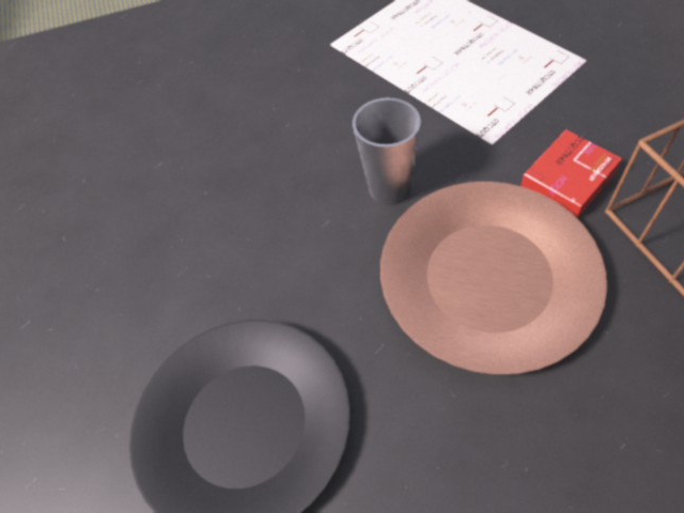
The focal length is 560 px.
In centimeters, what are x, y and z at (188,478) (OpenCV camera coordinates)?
(-13.5, 19.6, 50.5)

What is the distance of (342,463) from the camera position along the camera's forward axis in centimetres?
50.3

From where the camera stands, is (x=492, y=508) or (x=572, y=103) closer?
(x=492, y=508)

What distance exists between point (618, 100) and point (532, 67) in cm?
12.3

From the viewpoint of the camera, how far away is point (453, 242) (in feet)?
2.005

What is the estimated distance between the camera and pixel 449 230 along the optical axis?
618 mm

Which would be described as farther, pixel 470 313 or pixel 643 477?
pixel 470 313

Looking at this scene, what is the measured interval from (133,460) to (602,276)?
47.8cm

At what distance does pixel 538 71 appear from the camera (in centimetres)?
74.9

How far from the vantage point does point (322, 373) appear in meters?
0.536

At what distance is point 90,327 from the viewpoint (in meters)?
0.608

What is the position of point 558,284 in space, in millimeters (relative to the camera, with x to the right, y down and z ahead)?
(226, 30, 567)

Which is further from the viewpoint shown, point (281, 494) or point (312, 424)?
point (312, 424)

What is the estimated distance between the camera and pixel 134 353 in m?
0.586

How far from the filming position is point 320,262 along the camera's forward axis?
62.0 cm

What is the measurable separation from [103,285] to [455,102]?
486 mm

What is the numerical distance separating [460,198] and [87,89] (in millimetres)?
555
